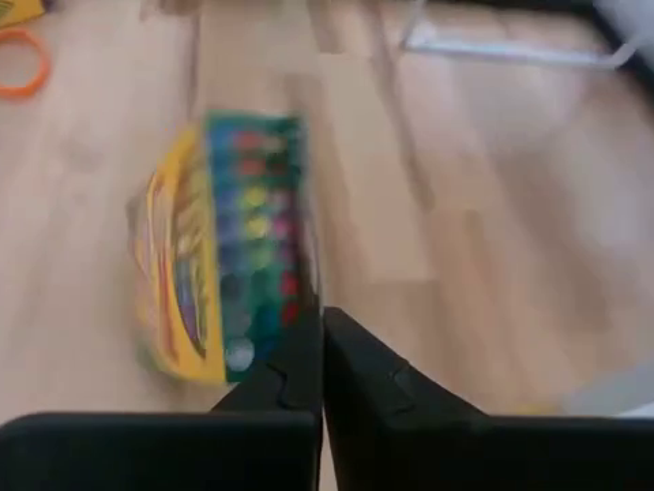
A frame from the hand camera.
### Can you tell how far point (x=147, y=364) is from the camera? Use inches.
7.4

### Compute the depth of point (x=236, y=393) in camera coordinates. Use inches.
2.5

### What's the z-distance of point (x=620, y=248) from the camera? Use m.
0.299

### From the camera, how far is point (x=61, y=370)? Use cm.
17.7

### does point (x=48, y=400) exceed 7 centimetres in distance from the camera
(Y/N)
Y

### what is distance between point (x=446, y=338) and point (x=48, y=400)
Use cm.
18.6

